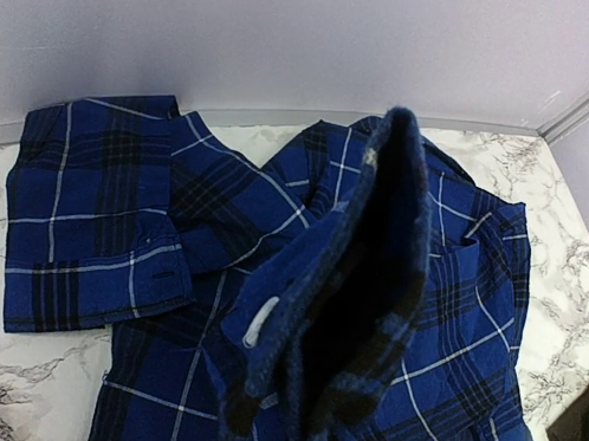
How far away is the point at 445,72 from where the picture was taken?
1.423 ft

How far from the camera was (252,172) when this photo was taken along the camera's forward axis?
0.327 m

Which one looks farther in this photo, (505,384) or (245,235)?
(505,384)

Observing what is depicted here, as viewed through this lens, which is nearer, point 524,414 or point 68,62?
point 68,62

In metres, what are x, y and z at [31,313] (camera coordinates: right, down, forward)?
(-0.193, 0.066, 0.243)

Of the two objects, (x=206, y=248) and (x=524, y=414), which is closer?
(x=206, y=248)

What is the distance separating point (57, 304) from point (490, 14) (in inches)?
18.78

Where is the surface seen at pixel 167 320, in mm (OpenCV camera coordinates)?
(-93, 72, 274)

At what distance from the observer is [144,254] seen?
0.904ft

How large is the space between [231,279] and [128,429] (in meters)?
0.139

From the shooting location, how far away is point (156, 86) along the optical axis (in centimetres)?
34.6

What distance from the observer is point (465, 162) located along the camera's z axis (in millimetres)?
494

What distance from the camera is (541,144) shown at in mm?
606

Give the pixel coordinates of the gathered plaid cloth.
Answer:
(345, 328)

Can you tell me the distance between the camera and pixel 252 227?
1.011 ft

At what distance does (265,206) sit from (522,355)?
0.339m

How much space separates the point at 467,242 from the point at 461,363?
0.440 ft

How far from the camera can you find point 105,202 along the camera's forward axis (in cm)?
28.8
